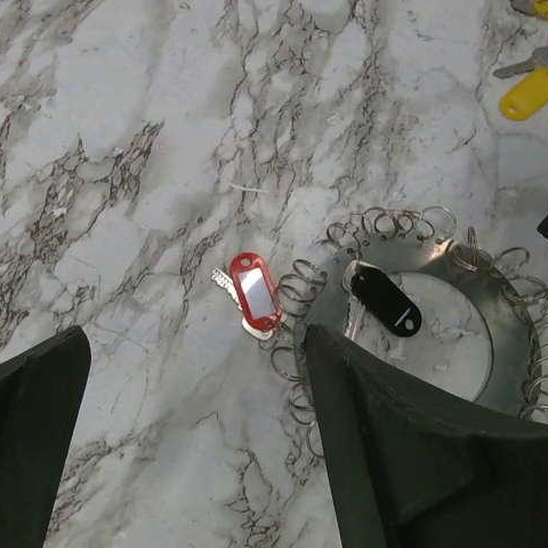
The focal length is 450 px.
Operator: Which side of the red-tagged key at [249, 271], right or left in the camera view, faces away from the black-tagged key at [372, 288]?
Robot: Left.
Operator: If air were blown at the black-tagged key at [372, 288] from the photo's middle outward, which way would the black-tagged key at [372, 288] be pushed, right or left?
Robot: Right.
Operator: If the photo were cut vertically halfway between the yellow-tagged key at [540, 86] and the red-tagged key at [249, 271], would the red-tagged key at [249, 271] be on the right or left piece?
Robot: Left.
